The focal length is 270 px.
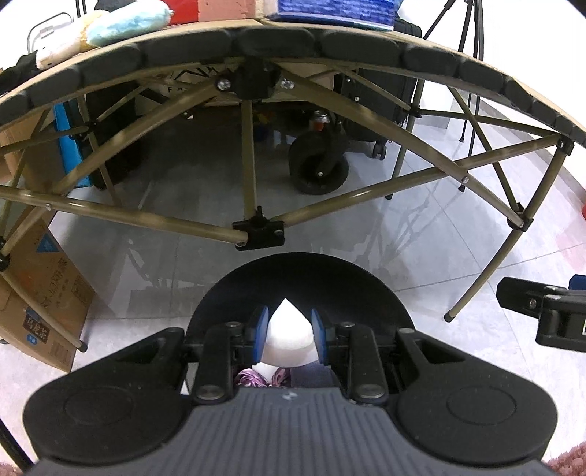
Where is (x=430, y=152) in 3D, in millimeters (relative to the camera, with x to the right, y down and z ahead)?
(119, -80, 204)

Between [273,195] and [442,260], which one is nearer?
[442,260]

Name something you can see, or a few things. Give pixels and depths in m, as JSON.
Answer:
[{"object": "table", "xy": [256, 40], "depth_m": 0.072}, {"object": "black bin", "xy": [300, 282], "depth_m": 0.303}, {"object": "white scrap", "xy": [289, 339], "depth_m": 0.123}]

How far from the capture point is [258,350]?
9.8 centimetres

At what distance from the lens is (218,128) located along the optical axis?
1.08 meters

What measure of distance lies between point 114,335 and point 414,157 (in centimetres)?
118.4

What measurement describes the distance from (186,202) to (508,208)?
2.538 feet

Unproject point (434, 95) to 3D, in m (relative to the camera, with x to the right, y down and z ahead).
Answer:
(0.760, -0.795, 1.154)

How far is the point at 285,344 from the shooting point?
122 millimetres

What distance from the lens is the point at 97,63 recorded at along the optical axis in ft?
0.21

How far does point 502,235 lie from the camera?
0.75 meters

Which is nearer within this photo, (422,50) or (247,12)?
(422,50)

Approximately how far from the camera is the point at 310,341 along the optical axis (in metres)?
0.12

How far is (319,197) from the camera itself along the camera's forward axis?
78.7 centimetres

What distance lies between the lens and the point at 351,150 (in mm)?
1007

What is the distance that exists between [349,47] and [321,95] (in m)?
0.09

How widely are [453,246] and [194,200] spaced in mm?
777

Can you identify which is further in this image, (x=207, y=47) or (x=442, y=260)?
(x=442, y=260)
